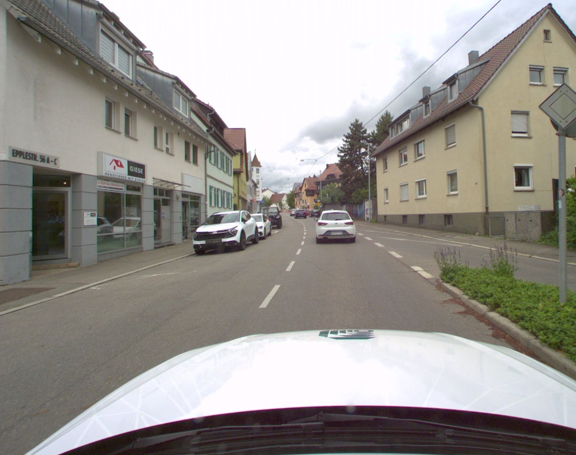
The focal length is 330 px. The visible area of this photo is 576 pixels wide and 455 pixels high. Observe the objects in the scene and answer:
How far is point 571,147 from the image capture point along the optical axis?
15.8 meters

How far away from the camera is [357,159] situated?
3852 centimetres

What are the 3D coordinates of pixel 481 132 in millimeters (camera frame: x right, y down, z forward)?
(9979, -4784, 15573)

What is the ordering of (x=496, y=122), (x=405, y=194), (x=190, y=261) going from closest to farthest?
(x=190, y=261)
(x=496, y=122)
(x=405, y=194)

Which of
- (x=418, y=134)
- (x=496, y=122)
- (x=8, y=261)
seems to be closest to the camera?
(x=8, y=261)

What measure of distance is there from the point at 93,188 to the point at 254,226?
640 cm

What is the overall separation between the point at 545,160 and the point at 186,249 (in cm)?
1877

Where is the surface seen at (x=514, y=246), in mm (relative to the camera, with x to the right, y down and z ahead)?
(8632, 777, 11634)

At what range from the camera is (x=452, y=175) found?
63.0 feet

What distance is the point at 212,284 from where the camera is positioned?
24.7 ft

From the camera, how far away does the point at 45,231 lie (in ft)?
37.0

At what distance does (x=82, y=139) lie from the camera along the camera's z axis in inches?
450

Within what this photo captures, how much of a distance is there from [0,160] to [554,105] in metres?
11.3

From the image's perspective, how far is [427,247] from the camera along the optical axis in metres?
12.3

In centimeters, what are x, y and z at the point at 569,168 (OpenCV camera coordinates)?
(1533, -315, 1586)

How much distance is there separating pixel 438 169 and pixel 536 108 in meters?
17.7

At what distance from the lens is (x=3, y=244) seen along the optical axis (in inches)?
357

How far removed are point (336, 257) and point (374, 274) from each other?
2.80m

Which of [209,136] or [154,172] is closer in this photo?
[154,172]

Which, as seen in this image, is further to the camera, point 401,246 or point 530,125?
point 530,125

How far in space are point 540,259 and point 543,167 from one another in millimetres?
9723

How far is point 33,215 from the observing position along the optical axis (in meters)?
9.78

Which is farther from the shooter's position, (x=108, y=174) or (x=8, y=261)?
(x=108, y=174)
